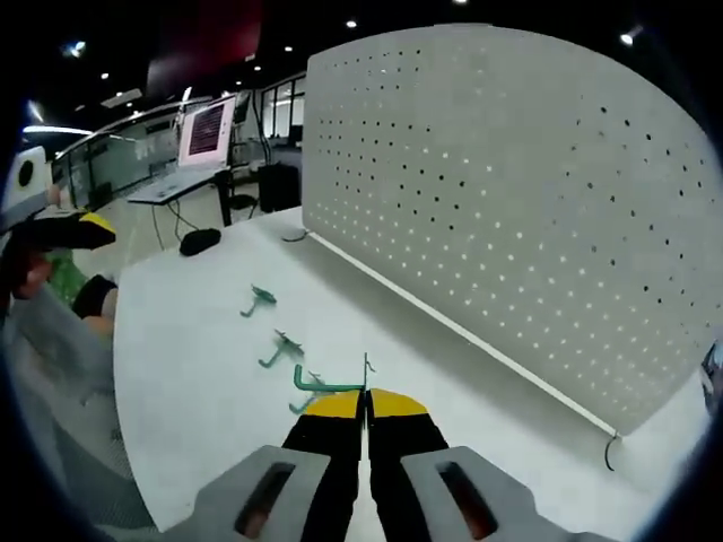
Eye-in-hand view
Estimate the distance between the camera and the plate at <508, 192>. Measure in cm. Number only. 19
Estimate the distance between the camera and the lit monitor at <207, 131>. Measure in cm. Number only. 54
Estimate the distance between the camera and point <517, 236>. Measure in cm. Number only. 20
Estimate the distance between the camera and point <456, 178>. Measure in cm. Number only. 22
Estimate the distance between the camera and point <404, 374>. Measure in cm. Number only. 24
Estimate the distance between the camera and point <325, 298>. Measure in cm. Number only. 33
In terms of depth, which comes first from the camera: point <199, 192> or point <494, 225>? point <494, 225>
